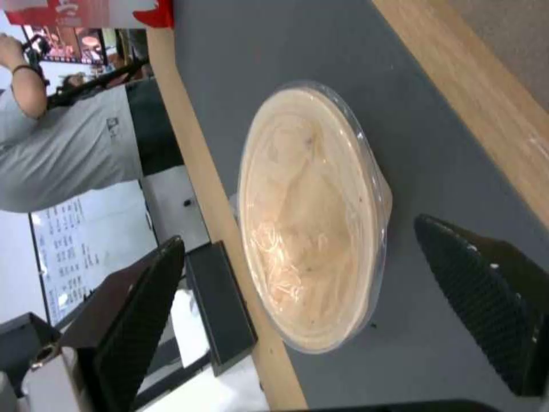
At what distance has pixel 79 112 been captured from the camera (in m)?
1.171

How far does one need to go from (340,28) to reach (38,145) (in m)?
1.324

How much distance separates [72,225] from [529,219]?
10.345 feet

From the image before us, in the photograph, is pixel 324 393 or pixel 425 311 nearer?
pixel 425 311

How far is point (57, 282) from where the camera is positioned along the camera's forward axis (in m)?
2.441

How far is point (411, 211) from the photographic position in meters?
0.208

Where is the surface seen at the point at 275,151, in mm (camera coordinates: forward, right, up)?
(238, 2, 39)

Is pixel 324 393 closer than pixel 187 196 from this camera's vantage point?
Yes

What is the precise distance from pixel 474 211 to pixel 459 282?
0.095 m

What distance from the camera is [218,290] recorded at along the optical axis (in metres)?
0.629

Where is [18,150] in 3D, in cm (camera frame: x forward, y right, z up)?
(107.1, -99.2, 18.3)

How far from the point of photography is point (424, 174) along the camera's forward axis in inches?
7.57

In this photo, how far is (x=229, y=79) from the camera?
44.0cm

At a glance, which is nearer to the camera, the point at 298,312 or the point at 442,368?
the point at 442,368

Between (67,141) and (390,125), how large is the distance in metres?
1.337

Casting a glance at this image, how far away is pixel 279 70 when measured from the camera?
0.314 metres

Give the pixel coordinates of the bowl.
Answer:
[311,218]

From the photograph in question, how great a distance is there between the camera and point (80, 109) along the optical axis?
3.856 feet
